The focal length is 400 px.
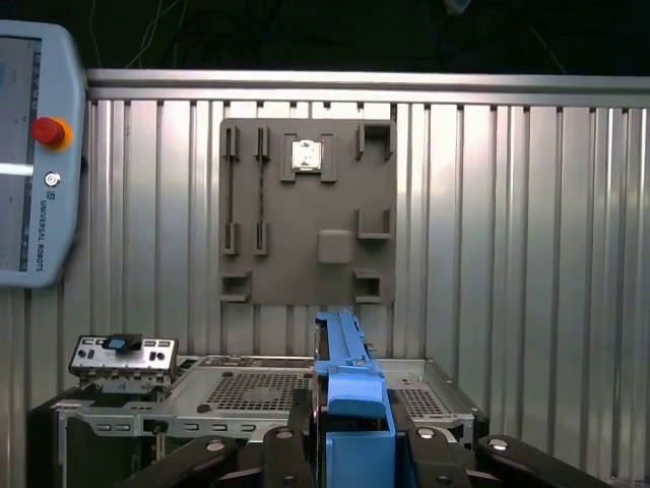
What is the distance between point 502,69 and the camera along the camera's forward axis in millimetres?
1292

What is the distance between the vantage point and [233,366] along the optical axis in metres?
0.428

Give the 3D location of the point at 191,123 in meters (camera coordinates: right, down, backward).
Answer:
(-0.159, -0.149, -0.475)

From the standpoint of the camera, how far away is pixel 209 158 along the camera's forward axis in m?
0.475

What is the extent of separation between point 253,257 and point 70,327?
0.784ft

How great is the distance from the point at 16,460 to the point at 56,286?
0.219 meters

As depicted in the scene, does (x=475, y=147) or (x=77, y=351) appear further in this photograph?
(x=475, y=147)

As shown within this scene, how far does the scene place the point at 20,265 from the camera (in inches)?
17.53

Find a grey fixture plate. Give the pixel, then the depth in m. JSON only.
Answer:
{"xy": [305, 204], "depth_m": 0.467}

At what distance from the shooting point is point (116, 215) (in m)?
0.476

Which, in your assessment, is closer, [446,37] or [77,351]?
[77,351]

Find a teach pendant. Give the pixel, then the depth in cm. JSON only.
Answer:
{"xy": [31, 153], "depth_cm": 44.2}

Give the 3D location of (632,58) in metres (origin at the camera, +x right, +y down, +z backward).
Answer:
(0.998, -0.620, -1.292)

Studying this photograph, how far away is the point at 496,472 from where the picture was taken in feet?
0.340

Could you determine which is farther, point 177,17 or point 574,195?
point 177,17

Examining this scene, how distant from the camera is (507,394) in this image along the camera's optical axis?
47.8 cm

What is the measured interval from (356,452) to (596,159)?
50.6 centimetres

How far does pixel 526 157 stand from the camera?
477mm

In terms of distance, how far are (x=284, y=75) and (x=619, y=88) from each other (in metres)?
0.397
